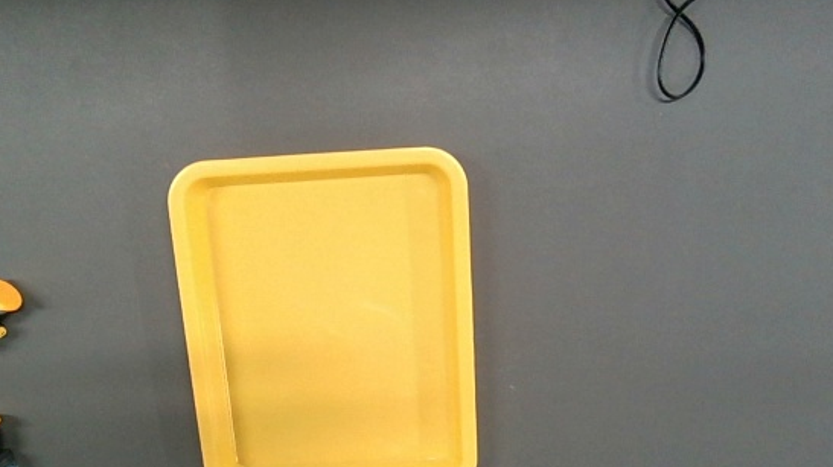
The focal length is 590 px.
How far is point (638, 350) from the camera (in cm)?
57.2
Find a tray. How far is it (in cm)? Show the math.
Location: (325, 282)
Opposite edges: (186, 335), (470, 318)
Size in pixels = sqrt((470 - 186)**2 + (335 - 318)**2) = 285 px
True size ~ 26.2 cm
Depth = focal length * true size / size in pixels = 590 * 26.2 / 285 = 54.2 cm
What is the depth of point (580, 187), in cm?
54.2
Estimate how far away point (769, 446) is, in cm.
59.0
